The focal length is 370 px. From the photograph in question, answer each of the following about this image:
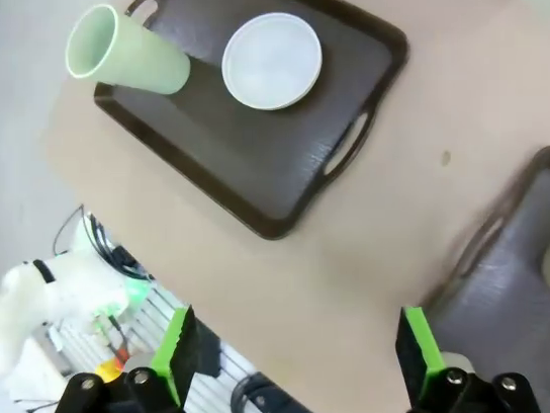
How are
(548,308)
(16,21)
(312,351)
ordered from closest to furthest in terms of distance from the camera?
(548,308), (312,351), (16,21)

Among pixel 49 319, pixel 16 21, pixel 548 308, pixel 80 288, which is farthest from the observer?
pixel 16 21

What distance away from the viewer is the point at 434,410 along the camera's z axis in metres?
0.078

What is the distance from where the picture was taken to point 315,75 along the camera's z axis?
369mm

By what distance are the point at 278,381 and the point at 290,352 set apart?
0.048 m

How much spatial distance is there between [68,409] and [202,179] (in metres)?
0.397

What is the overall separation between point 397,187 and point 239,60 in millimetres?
237

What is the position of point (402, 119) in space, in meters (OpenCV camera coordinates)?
(0.143, -0.098, 0.389)

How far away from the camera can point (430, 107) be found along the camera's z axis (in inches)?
14.87

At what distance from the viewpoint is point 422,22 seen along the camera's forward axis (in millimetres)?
375

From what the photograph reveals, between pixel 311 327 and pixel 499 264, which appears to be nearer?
pixel 499 264

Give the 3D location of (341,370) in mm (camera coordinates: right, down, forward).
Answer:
(82, 206, 423)

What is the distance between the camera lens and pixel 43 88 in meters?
1.806

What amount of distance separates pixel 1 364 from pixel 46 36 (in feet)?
7.228

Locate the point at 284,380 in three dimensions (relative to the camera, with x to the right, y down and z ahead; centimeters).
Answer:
(1.1, 22.9, 44.9)

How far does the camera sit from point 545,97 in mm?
328

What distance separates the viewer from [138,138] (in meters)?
0.480

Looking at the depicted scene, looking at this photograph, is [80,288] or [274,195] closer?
[274,195]

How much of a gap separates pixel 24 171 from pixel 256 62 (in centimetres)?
208.2

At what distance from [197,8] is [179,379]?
0.506m

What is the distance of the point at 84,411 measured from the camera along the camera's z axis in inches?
3.12

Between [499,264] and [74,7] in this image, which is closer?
[499,264]

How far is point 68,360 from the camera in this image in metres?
0.795
